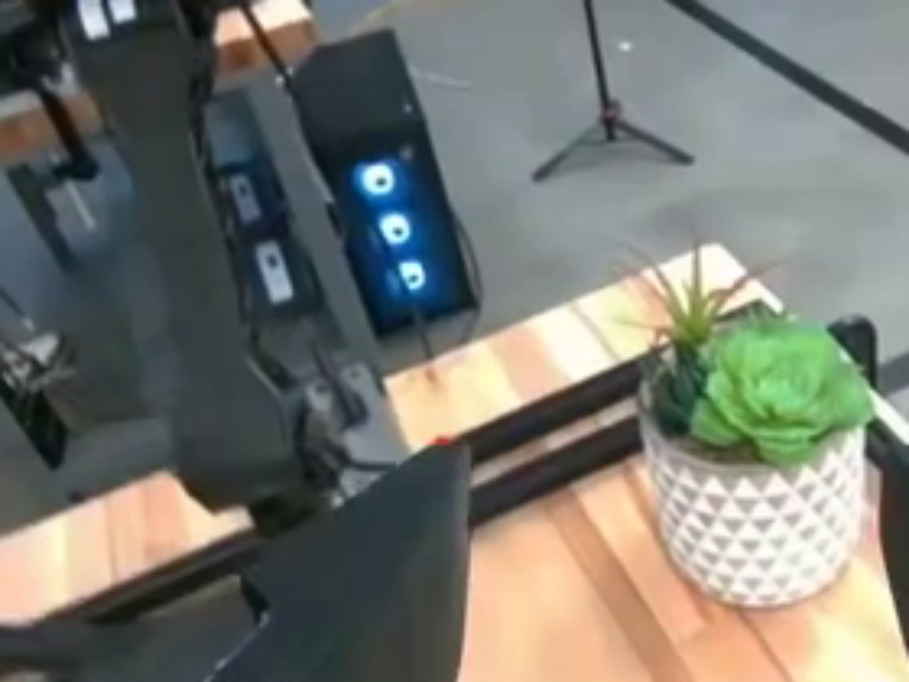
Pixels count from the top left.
> How long is the potted plant in actual size (millimeters)? Roughly is fine. Just the number.
180
> 200 mm of clearance, enough for the potted plant? (yes/no)
yes
> Estimate the distance between the camera and the potted plant. Measure in millimeters. Roughly is fine. Just the number.
583
